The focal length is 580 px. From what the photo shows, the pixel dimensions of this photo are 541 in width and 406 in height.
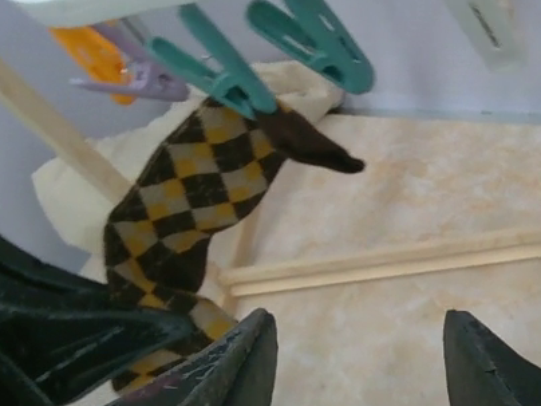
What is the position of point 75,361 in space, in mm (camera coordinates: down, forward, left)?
(80, 309, 96)

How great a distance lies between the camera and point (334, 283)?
2.086ft

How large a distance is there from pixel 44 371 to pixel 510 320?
0.389m

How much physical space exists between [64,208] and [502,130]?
1.887 ft

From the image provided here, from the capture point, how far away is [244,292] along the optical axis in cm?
68.4

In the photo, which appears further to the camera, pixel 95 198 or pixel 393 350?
pixel 95 198

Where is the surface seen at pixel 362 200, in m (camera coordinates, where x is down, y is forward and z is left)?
(-0.003, 0.700, -0.113)

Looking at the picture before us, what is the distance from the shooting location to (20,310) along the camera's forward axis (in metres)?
0.287

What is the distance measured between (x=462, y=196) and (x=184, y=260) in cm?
38.2

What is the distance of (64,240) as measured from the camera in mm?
864

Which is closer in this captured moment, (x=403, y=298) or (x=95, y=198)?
(x=403, y=298)

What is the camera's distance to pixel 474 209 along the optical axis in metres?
0.603

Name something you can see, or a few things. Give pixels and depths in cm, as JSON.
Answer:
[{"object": "teal peg", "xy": [233, 71], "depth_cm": 27.9}]

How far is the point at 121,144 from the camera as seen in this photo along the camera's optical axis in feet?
2.711

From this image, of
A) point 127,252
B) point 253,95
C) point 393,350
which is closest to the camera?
point 253,95

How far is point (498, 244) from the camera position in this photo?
539 mm

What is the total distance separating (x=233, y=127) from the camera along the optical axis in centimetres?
31.2

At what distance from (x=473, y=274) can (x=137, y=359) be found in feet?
1.178
